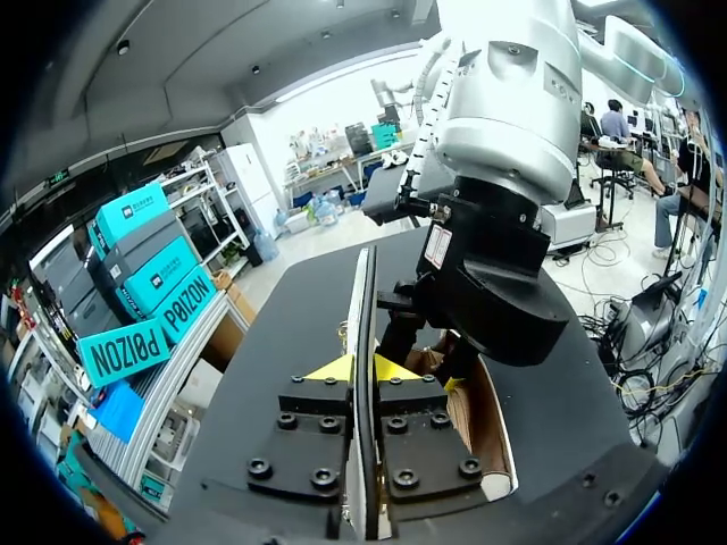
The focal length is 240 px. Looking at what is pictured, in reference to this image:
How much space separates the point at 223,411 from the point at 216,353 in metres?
0.82

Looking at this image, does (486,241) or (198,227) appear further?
(198,227)

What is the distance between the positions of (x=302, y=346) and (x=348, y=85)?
5310mm

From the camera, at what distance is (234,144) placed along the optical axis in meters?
4.17

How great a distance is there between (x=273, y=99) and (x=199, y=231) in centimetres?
337.6

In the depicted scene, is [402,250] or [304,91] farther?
[304,91]

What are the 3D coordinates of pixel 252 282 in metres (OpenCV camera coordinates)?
(-1.559, 0.163, 3.154)

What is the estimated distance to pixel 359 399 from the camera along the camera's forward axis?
0.281ft

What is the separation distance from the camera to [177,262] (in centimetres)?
77.4

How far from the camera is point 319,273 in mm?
707

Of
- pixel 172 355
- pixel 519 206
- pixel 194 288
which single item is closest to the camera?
pixel 519 206

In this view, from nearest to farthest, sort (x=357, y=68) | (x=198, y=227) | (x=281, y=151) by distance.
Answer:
(x=198, y=227) < (x=357, y=68) < (x=281, y=151)

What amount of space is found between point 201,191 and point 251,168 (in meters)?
1.42

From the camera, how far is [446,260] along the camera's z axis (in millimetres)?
138

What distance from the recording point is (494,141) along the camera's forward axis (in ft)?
0.32

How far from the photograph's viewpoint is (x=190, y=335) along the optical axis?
70.8 cm

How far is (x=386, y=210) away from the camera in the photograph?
1073 mm

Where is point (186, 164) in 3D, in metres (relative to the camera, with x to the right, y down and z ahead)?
(-2.582, -1.564, 2.566)

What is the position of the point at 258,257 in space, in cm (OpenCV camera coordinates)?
(-169.9, -21.9, 365.1)

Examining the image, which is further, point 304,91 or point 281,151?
point 281,151

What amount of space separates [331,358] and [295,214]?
4.50 meters

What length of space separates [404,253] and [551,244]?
4.836 feet

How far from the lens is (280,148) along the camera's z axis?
4740 millimetres
